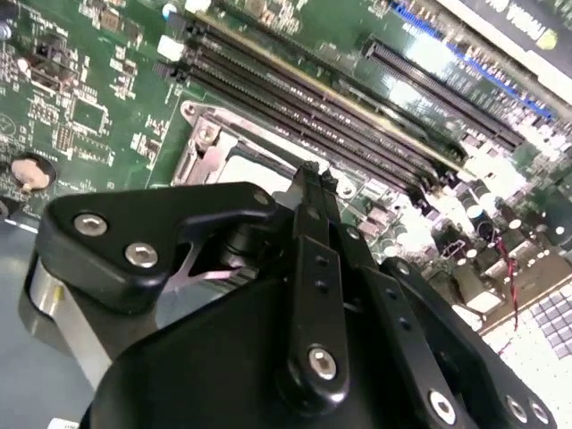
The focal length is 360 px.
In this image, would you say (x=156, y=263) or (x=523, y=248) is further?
(x=523, y=248)

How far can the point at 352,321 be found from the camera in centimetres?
8.8

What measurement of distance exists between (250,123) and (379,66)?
66mm

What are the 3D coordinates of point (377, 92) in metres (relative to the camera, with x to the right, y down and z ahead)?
(0.044, -0.057, 0.166)

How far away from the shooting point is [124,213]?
79 millimetres

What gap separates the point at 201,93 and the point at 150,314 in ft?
0.411

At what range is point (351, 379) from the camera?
0.231ft

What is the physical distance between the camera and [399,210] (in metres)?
0.207

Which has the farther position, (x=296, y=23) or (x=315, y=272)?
(x=296, y=23)

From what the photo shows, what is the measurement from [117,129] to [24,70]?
0.045 meters

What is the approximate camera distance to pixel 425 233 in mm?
216

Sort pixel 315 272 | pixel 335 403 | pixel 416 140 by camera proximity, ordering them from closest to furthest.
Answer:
pixel 335 403 → pixel 315 272 → pixel 416 140

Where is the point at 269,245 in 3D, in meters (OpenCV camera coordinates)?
(-0.005, 0.010, 0.110)

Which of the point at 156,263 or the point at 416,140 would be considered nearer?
the point at 156,263

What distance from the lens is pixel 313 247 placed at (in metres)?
0.095

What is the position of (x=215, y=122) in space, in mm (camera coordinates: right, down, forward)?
(-34, -44, 174)

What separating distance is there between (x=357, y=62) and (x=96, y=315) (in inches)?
5.66

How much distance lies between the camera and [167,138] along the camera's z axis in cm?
18.5

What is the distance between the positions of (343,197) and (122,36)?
13.5cm

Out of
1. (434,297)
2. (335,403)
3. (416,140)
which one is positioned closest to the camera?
(335,403)

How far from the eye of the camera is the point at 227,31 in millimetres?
123

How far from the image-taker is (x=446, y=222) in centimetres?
21.1

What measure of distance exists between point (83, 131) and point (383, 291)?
0.572 feet
